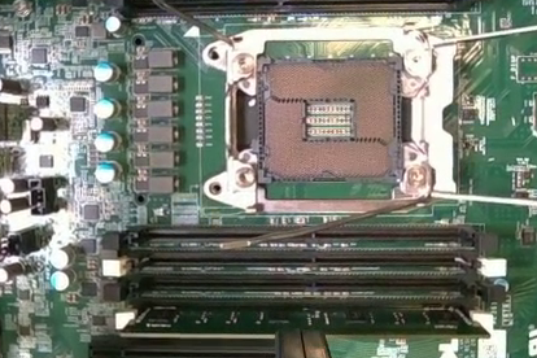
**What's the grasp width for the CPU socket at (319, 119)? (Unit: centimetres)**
8.6 cm.

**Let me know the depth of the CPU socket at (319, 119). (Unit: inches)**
8.4 in.

